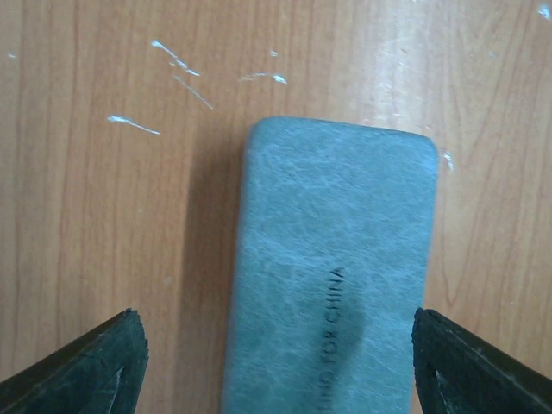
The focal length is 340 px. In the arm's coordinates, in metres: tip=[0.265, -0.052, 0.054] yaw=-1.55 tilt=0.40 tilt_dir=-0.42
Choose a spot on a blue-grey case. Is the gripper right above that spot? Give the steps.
Blue-grey case: pixel (336, 216)
Where the gripper would land: (272, 317)
Gap right in the image ≈ 0.021 m
Gap up in the image ≈ 0.031 m
Image right, in the arm's axes = (cos(yaw), sin(yaw)) = (cos(-1.55), sin(-1.55)) = (0.021, -1.000)
Image up, in the arm's axes = (-sin(yaw), cos(yaw)) = (1.000, 0.021)
Move = gap right × image right + gap up × image up = 0.021 × (0.021, -1.000) + 0.031 × (1.000, 0.021) = (0.031, -0.020) m
New position = tip + move = (0.265, -0.052) + (0.031, -0.020) = (0.296, -0.072) m
Distance to move = √(0.031² + (-0.020)²) = 0.037 m
Lined up (within 0.02 m)? 0.037 ≥ 0.02, so no
